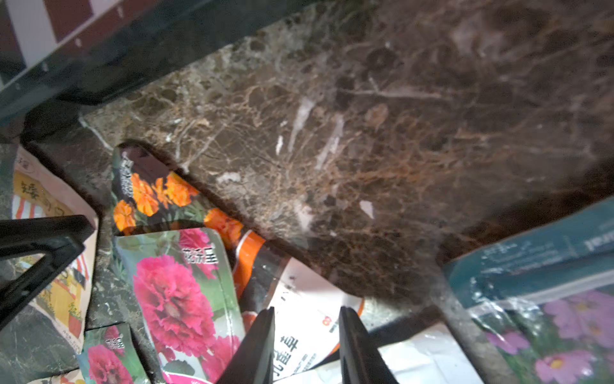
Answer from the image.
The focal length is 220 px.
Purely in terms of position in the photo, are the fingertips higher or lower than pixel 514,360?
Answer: higher
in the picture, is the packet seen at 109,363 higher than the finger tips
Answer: no
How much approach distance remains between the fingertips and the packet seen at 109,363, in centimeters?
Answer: 5.4
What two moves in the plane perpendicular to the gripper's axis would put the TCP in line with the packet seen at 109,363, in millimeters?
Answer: 188 left, 138 down
